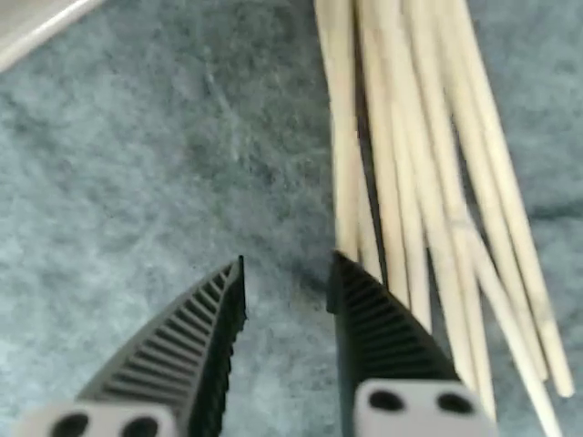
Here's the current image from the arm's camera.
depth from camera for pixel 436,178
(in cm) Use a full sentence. In camera coordinates, pixel 436,178 has a depth of 11.8 cm.
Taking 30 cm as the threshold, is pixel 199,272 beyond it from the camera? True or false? false
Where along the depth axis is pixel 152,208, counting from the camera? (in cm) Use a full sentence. The z-distance from the camera to pixel 152,208 is 12.5 cm.
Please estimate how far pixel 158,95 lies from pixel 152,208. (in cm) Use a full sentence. Measured in 3D, the distance from pixel 158,95 to pixel 152,208 is 3.3 cm.
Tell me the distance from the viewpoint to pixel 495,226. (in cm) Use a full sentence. The camera sees pixel 495,226 at a depth of 12.3 cm.
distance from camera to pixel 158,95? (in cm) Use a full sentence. The distance between the lens and pixel 158,95 is 11.6 cm.
